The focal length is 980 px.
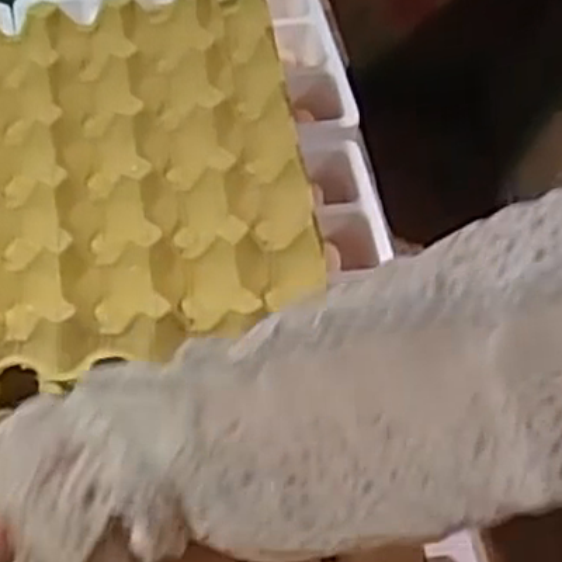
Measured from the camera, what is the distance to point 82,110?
2.081ft

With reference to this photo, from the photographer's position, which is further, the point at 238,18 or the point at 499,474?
the point at 238,18

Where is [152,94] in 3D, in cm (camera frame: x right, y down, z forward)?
(-8.4, -12.0, 64.0)

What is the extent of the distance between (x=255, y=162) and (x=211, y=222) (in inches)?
2.45

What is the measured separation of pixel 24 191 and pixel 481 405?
337 mm

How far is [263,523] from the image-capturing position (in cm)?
39.1

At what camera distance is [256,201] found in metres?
0.588

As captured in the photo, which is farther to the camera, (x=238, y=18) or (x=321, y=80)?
(x=321, y=80)

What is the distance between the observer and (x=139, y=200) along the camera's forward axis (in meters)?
0.574

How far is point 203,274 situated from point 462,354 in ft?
0.768

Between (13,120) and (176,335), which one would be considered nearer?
(176,335)

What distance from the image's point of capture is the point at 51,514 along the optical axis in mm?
370

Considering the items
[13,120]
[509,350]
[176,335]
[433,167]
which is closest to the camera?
[509,350]

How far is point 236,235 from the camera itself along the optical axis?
54.7 centimetres

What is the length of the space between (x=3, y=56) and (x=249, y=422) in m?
0.381

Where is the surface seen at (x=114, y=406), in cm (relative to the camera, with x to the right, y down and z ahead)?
(-6.7, 5.1, 39.0)

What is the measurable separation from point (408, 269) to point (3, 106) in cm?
36.7

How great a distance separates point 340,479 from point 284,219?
9.59 inches

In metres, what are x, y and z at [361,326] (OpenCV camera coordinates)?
(0.030, 0.017, 0.371)

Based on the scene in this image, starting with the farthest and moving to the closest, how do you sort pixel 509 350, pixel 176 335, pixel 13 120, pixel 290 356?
pixel 13 120
pixel 176 335
pixel 290 356
pixel 509 350

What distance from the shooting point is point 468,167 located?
1699 millimetres

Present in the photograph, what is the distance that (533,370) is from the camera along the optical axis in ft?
1.122

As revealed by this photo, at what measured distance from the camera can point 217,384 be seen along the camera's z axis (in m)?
0.383
